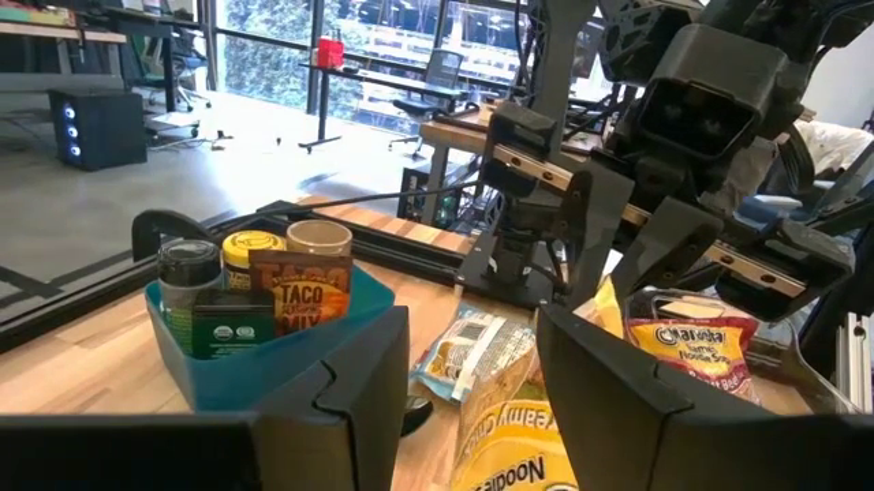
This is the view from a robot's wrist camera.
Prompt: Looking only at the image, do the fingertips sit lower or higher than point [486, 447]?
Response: higher

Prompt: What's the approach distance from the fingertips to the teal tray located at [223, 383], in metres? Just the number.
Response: 0.167

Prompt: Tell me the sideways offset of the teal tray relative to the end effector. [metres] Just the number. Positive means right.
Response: -0.166

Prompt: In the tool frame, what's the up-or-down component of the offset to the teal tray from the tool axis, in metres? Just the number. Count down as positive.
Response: 0.143

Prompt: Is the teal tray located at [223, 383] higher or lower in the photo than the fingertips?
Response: lower

